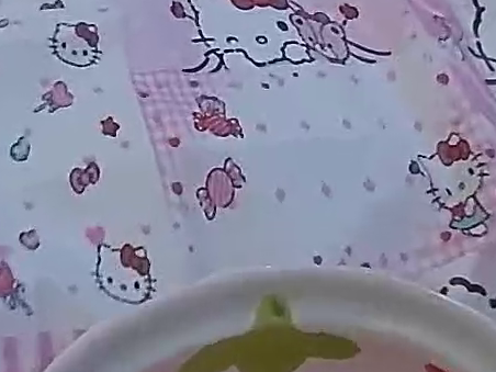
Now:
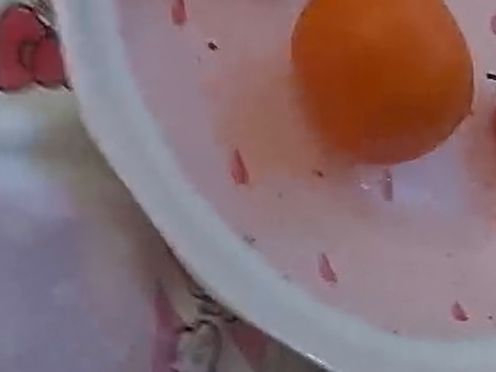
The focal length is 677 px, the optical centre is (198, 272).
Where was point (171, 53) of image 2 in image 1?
out of view
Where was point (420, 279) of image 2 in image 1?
out of view
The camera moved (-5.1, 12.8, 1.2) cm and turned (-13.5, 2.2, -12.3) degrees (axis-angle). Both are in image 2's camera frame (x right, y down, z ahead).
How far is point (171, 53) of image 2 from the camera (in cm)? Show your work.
In image 1: out of view, so can't triangulate
Estimated depth: about 15.1 cm
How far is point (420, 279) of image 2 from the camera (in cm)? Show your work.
In image 1: out of view, so can't triangulate
Estimated depth: about 16.3 cm
